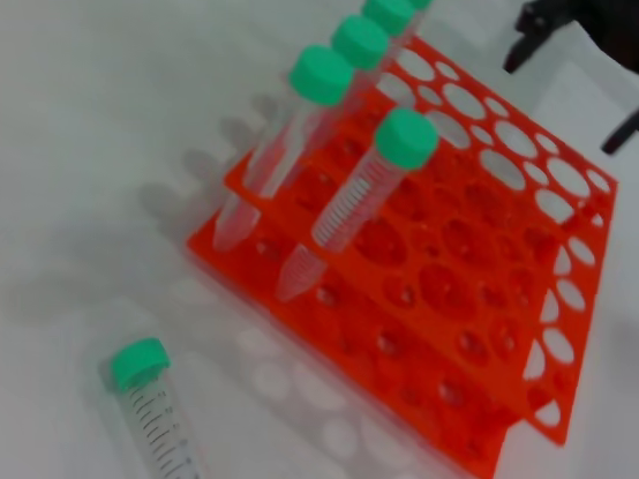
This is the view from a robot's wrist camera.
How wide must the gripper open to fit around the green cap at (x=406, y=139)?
About 2.0 centimeters

